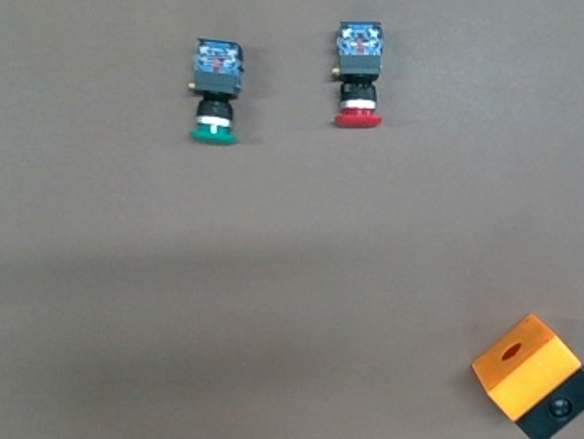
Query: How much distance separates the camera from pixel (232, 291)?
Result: 22.9 inches.
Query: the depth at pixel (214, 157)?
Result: 22.5 inches.
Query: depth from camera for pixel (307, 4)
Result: 21.6 inches.
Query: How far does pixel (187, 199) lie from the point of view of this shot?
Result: 22.7 inches.
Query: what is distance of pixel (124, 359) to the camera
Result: 23.5 inches.
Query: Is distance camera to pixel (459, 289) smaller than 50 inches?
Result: Yes.
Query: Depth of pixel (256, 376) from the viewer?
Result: 23.2 inches.
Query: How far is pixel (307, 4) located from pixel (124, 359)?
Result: 13.8 inches.
